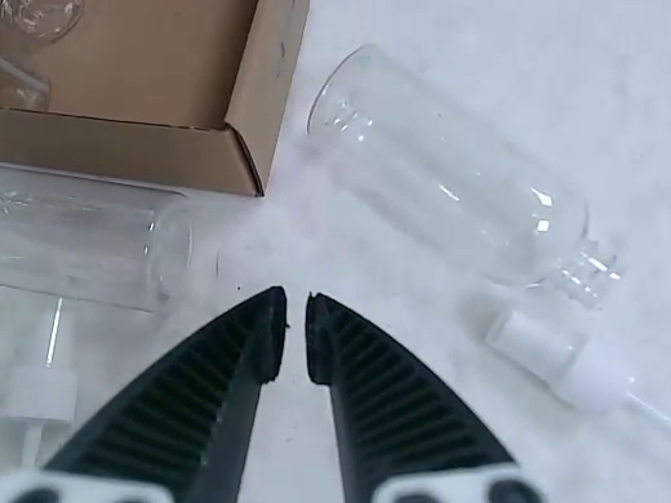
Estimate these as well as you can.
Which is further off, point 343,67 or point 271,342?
Point 343,67

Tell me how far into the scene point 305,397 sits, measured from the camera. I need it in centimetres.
20.0 cm

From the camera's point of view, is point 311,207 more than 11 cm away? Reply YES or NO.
YES

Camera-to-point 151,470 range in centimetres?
8.3 cm

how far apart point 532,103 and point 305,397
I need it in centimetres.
14.1 cm

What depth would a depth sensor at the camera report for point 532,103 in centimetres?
22.8 cm

